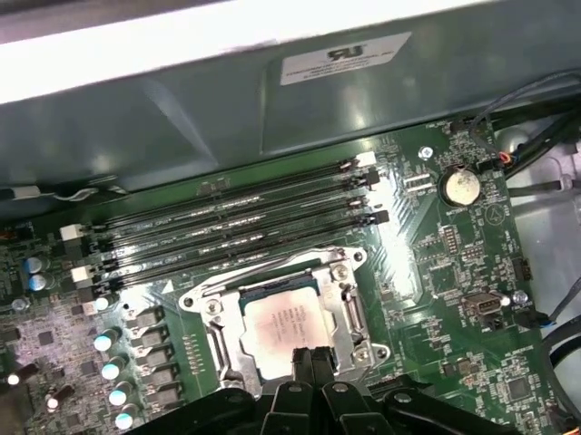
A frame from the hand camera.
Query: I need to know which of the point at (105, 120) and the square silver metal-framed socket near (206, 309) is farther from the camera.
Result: the square silver metal-framed socket near (206, 309)
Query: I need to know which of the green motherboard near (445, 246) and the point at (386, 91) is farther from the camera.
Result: the green motherboard near (445, 246)
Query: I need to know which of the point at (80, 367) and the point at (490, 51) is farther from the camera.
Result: the point at (80, 367)
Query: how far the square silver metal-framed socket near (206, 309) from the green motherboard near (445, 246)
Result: roughly 13.8 cm
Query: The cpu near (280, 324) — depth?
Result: roughly 18.9 cm
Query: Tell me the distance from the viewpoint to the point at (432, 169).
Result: roughly 20.5 cm
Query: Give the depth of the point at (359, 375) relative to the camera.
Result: roughly 19.9 cm
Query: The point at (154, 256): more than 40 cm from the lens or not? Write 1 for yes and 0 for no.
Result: 0
